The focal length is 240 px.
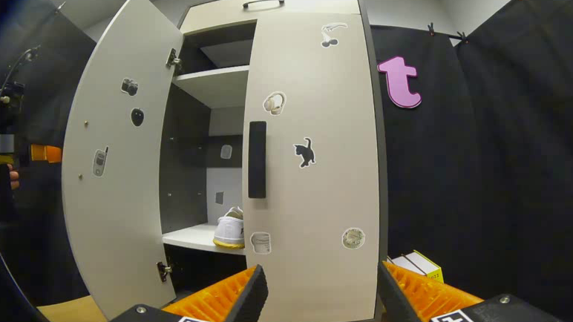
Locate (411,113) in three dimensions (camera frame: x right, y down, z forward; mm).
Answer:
(523, -229, 880)

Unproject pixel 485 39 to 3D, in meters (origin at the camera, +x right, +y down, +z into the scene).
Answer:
(0.926, -0.667, 0.686)

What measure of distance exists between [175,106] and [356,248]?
602mm

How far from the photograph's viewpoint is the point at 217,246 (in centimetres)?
49.2

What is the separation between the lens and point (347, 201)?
16.21 inches

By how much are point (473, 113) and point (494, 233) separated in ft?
2.025

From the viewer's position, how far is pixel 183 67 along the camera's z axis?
590 millimetres

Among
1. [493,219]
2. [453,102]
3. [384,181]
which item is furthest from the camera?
[453,102]

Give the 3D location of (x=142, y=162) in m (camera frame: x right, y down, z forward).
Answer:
(-0.325, 0.007, 0.461)

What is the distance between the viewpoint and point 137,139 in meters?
0.443

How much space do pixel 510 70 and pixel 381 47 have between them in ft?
2.071

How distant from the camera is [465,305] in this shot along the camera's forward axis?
66mm

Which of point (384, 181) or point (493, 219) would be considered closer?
point (384, 181)

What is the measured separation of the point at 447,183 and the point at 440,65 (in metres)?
0.648

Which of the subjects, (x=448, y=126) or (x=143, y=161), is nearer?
(x=143, y=161)

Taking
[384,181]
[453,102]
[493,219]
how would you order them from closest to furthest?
[384,181]
[493,219]
[453,102]

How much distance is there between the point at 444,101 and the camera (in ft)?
2.796

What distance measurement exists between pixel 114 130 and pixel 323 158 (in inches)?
16.32

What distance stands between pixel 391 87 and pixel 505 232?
86.6 cm

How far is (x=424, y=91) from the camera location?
0.882m

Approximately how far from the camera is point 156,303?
1.334 feet

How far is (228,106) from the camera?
2.684 ft
